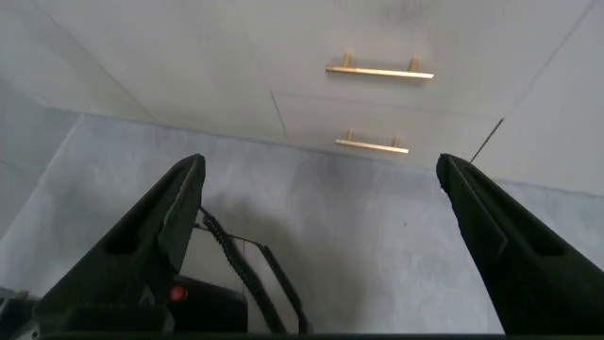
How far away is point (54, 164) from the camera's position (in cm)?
104.7

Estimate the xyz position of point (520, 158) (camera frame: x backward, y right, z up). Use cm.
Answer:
(-55.4, 39.9, 2.2)

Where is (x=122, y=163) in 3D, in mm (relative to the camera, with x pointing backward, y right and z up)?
(-999, -582, 21)

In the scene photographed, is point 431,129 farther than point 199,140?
No

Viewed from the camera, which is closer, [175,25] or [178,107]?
[175,25]

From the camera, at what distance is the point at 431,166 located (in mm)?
671

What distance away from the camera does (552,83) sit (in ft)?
1.290

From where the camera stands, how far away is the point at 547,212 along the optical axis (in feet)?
2.339

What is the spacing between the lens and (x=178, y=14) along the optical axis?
472 mm

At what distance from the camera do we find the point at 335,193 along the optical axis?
829 millimetres

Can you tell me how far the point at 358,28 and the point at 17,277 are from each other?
1.169 metres

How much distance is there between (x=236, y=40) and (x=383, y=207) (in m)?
0.531

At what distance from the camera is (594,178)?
550 millimetres

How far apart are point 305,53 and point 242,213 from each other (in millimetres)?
518

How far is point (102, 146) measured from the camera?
1043 mm

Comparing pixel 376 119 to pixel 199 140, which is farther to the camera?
pixel 199 140

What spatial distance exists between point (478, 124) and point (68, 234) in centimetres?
112.6
